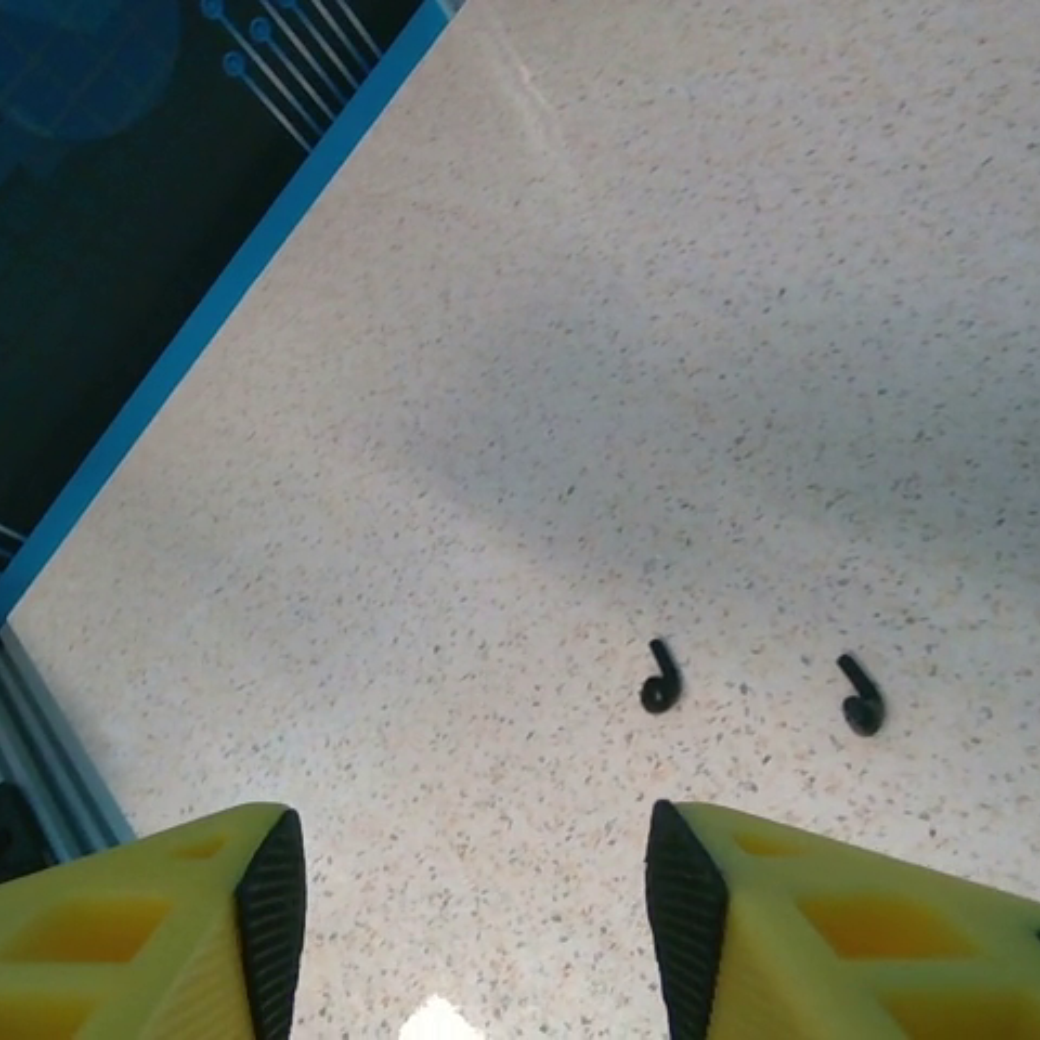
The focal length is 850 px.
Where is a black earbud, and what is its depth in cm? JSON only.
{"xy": [865, 709], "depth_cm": 30.4}
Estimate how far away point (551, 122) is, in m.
0.579
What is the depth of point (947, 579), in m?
0.319
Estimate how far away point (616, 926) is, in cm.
32.6
